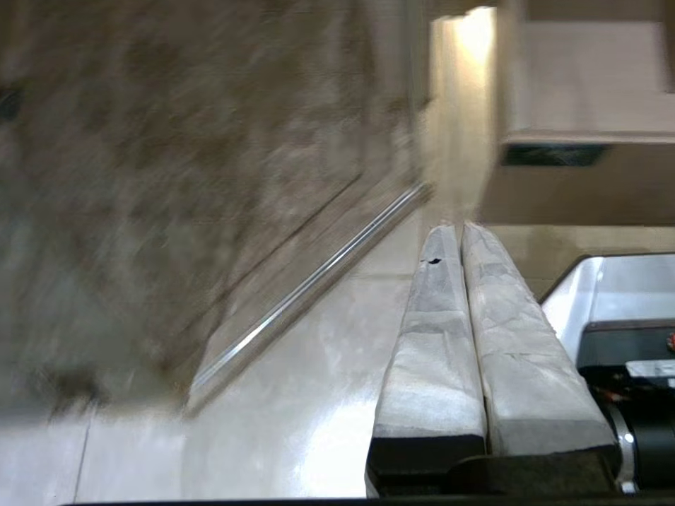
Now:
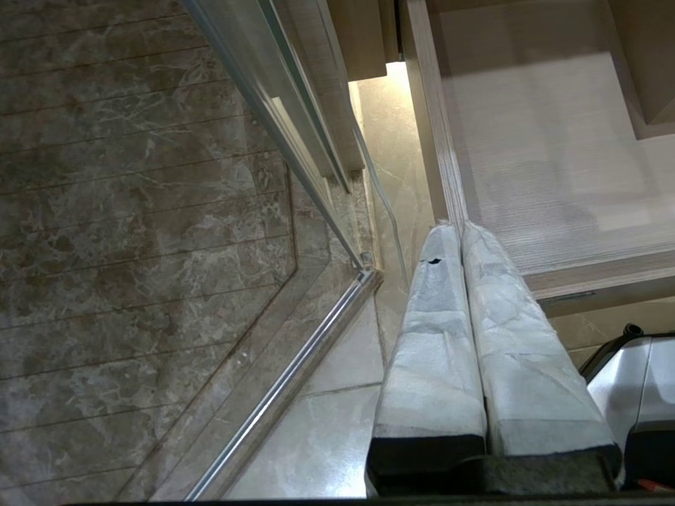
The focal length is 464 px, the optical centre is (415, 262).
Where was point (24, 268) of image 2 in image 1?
[142, 137]
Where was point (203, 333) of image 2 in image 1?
[278, 210]
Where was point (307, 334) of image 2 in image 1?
[363, 226]
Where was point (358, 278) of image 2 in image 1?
[412, 187]
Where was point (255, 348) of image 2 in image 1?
[317, 229]
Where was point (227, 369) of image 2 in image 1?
[293, 243]
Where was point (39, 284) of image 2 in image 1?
[152, 150]
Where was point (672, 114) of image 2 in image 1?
out of view
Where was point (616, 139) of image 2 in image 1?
[649, 90]
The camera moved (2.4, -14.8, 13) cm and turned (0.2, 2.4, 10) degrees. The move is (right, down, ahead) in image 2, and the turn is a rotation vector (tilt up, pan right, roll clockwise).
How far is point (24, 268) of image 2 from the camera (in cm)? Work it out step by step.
Same point in image 1: (142, 137)
Lens distortion: small
Corrected for the turn = (142, 137) rotated by (-0.2, -2.4, -10) degrees = (97, 188)
Disparity in y = 188 - 268 = -80 px
Pixels from centre = 188 - 262 = -74 px
Depth = (focal length · move down - pixels from centre · move ahead) / disparity = (464 · (-14.8) - (-74) · 13) / (-80) = (-6867.2 - (-962)) / (-80) = -5905.2 / (-80) = 73.8 cm
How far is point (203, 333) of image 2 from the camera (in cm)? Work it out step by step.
Same point in image 1: (278, 210)
Lens distortion: small
Corrected for the turn = (278, 210) rotated by (-0.2, -2.4, -10) degrees = (250, 238)
Disparity in y = 238 - 333 = -95 px
Pixels from centre = 238 - 262 = -24 px
Depth = (focal length · move down - pixels from centre · move ahead) / disparity = (464 · (-14.8) - (-24) · 13) / (-95) = (-6867.2 - (-312)) / (-95) = -6555.2 / (-95) = 69.0 cm
